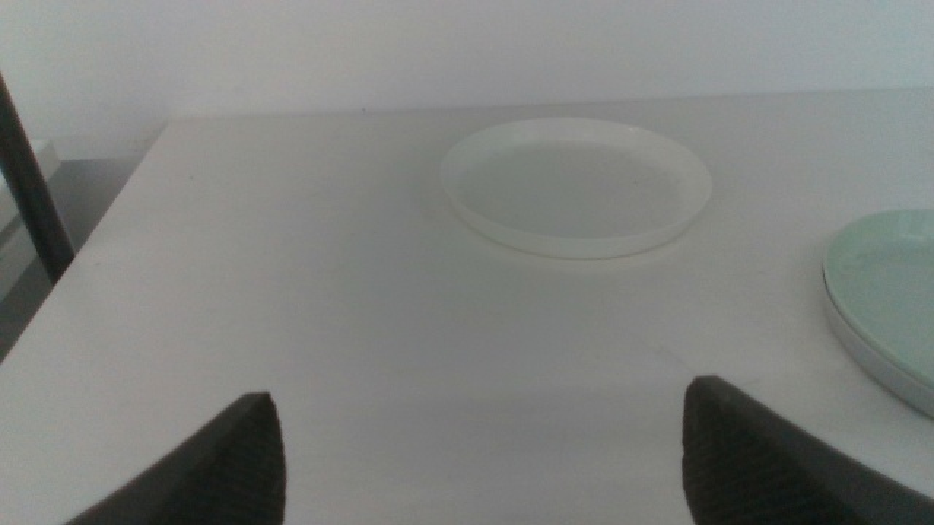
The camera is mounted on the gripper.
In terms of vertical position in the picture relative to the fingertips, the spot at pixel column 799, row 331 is further up.
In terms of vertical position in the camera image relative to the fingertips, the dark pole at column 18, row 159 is further up.
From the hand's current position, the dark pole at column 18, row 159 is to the left.
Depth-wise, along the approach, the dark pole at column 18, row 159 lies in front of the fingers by 27 centimetres.
